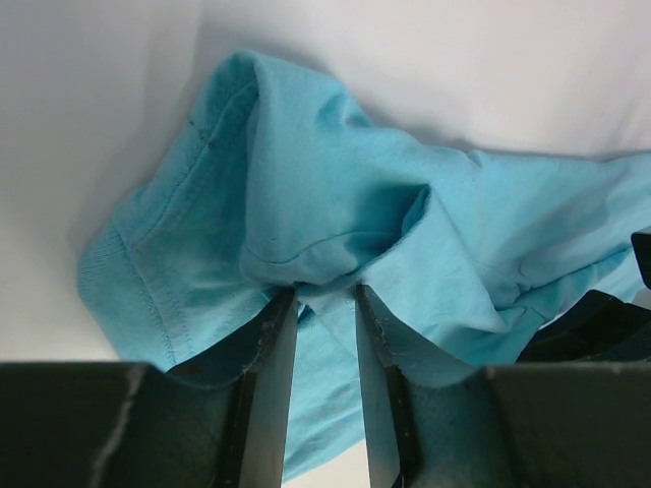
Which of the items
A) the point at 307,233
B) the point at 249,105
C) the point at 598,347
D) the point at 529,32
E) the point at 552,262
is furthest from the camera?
the point at 552,262

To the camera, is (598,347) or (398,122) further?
(598,347)

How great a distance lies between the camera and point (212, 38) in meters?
0.095

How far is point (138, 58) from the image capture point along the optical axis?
9.0 centimetres

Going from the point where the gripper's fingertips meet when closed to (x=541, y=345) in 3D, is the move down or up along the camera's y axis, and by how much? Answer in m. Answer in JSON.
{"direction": "down", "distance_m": 0.046}

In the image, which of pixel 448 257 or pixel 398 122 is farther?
pixel 448 257

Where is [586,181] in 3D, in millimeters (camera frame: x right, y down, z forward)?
(151, -34, 230)

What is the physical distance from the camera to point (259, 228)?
0.112 meters

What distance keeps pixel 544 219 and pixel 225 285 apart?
193 mm

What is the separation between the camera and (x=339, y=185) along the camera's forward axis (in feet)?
0.413

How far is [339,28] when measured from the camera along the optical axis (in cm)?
11.1

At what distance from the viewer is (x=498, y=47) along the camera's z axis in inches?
5.83

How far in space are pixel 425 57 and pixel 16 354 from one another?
0.154 metres

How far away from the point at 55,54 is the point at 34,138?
0.019 meters

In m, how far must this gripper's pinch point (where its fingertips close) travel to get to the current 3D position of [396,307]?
0.040

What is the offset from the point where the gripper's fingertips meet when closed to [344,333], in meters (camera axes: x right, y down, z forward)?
(0.009, 0.021, 0.017)

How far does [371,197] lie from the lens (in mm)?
137

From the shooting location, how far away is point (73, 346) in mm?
119

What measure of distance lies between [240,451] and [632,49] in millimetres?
251

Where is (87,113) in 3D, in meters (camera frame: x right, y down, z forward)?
(-0.054, -0.029, 0.090)

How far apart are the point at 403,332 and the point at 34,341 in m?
0.103

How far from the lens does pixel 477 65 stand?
0.482ft

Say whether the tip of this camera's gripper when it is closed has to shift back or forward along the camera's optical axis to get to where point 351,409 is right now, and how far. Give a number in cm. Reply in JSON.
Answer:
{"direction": "forward", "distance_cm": 5.8}

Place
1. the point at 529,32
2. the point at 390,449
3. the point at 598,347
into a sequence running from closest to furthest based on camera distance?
the point at 390,449 < the point at 529,32 < the point at 598,347

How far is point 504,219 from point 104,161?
18.0 centimetres

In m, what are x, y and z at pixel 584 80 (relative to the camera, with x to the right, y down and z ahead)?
(0.123, -0.076, 0.190)

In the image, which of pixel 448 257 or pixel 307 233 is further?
pixel 448 257
